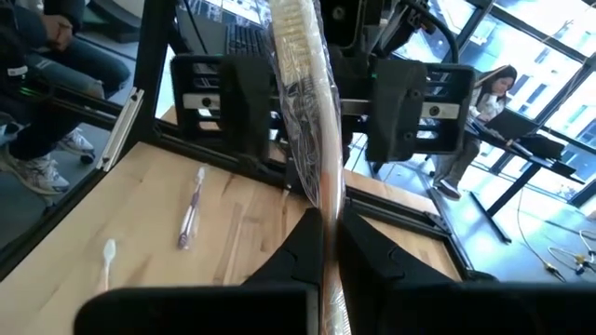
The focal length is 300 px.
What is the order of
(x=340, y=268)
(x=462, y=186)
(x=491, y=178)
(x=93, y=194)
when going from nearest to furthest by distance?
(x=340, y=268)
(x=93, y=194)
(x=462, y=186)
(x=491, y=178)

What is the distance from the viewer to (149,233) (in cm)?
43.5

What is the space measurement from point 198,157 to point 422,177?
303.8 centimetres

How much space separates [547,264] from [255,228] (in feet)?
10.961

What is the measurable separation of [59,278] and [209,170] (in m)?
0.298

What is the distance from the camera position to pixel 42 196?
1.276 meters

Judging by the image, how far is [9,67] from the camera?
1.702 ft

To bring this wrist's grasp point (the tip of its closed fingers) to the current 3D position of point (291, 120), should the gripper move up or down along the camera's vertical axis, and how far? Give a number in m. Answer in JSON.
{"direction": "up", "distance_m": 0.035}

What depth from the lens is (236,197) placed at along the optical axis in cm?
56.9

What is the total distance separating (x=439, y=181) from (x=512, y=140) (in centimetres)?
77.5

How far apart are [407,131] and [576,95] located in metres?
4.674

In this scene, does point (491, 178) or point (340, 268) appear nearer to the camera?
point (340, 268)

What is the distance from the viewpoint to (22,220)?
1.188 m

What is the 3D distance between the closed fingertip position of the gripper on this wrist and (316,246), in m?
0.036

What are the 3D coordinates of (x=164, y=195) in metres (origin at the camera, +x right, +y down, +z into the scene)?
(-0.233, 0.048, 0.501)

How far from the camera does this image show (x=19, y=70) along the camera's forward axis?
533 millimetres

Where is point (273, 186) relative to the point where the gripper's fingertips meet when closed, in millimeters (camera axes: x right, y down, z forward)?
(-75, 22, 535)

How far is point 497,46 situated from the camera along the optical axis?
3352mm

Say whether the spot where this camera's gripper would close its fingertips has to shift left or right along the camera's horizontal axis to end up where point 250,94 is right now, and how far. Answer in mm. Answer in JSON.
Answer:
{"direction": "left", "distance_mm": 39}

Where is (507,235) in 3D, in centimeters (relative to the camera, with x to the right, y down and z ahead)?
(199.8, 67.0, 291.3)

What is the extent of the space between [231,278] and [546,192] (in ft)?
16.507

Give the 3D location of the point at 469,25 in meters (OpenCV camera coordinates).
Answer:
(1.826, -1.558, 3.271)

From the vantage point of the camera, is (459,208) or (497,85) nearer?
(497,85)

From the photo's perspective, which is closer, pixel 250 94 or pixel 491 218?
pixel 250 94

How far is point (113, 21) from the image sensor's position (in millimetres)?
2733

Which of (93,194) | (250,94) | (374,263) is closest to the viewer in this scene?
(374,263)

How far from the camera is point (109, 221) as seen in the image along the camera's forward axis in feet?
1.387
